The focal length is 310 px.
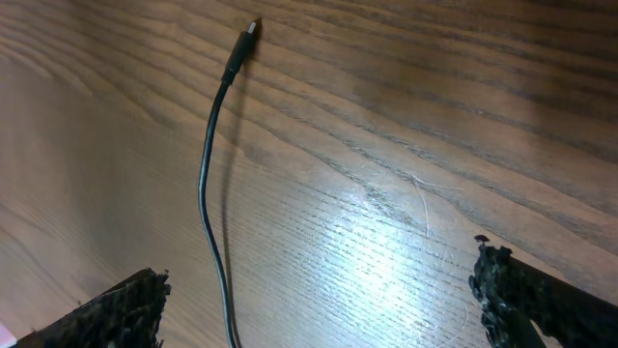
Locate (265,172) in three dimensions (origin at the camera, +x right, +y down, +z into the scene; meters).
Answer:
(-0.025, 0.000, 0.195)

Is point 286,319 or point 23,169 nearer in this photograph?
point 286,319

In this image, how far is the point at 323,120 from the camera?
0.169 meters

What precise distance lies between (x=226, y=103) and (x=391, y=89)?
0.337 ft

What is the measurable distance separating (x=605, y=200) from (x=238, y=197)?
0.605 feet

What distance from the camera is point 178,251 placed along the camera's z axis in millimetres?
252

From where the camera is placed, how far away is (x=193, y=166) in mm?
223

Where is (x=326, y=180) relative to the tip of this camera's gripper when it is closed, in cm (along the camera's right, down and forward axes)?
(1.2, -3.1, 8.1)

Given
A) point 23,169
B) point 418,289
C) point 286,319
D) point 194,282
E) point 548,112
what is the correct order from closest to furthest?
point 548,112, point 418,289, point 286,319, point 194,282, point 23,169

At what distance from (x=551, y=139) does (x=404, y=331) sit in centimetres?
12.1

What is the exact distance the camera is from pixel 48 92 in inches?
11.38

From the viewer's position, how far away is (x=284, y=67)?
0.173m

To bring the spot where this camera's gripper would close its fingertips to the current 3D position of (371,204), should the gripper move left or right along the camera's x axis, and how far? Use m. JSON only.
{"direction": "right", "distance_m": 0.035}

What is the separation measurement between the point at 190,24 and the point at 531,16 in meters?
0.180

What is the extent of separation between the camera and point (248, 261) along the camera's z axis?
0.716ft

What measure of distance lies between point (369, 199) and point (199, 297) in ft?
0.560

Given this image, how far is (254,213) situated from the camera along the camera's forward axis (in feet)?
0.675

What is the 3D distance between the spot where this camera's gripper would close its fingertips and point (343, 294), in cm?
10.3

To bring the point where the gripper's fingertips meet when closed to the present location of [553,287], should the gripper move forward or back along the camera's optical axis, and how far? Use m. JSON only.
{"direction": "back", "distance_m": 0.024}

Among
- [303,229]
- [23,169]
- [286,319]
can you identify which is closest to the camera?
[303,229]

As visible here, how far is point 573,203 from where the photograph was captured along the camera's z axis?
12.7 cm

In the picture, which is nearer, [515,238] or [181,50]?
[515,238]

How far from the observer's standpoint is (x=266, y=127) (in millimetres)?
187

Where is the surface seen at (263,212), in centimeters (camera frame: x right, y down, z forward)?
(-2.8, 2.6, 20.3)

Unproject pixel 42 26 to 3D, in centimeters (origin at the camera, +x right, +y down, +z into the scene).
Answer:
(-22.9, -12.7, 27.0)

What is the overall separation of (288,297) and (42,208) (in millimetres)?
322

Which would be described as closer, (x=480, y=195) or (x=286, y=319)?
(x=480, y=195)
